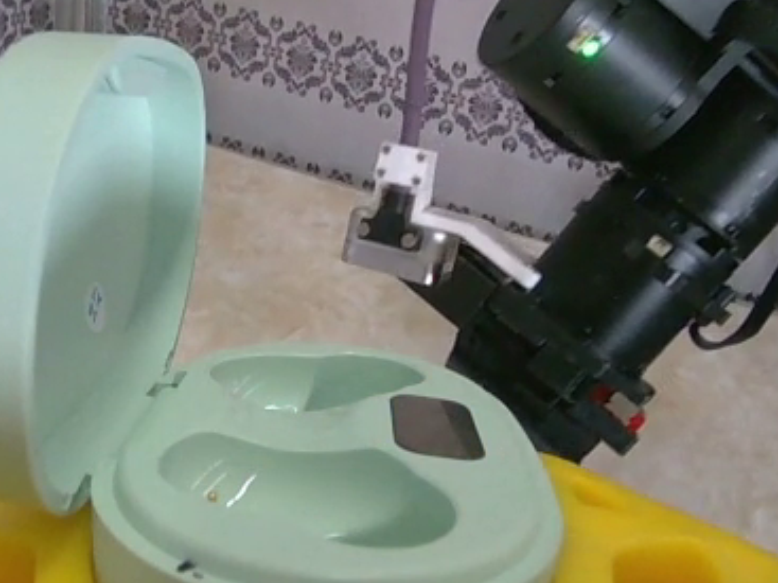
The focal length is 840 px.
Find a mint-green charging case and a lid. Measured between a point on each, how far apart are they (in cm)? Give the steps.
Mint-green charging case: pixel (327, 520), depth ≈ 7.1 cm
Lid: pixel (56, 378), depth ≈ 6.8 cm
Offset across the image ≈ 2.6 cm
Depth offset = 7.1 - 6.8 = 0.3 cm
Straight-line distance = sqrt(offset across the image^2 + depth offset^2) = sqrt(2.6^2 + 0.3^2) = 2.6 cm
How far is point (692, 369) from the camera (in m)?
0.552
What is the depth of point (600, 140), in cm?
27.8
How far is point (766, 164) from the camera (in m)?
0.276
